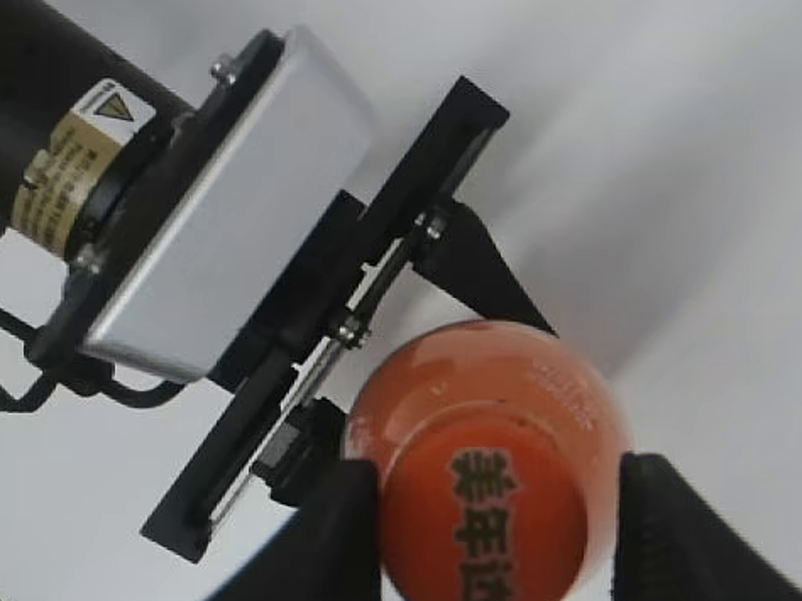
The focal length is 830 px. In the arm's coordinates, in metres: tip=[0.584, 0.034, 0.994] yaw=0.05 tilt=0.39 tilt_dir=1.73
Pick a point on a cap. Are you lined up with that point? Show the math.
Cap: pixel (491, 532)
Going straight down, the gripper lands at: (502, 522)
Offset right in the image ≈ -0.001 m
Offset up in the image ≈ 0.000 m
Image right, in the arm's axes = (cos(yaw), sin(yaw)) = (cos(0.05), sin(0.05)) = (0.999, 0.050)
Image up, in the arm's axes = (-sin(yaw), cos(yaw)) = (-0.050, 0.999)
Move = offset right × image right + offset up × image up = -0.001 × (0.999, 0.050) + 0.000 × (-0.050, 0.999) = (-0.001, 0.000) m
New position = tip + move = (0.584, 0.034) + (-0.001, 0.000) = (0.583, 0.034) m
Length of the move = √((-0.001)² + 0.000²) = 0.001 m
Lined up (within 0.02 m)? 0.001 < 0.02, so yes
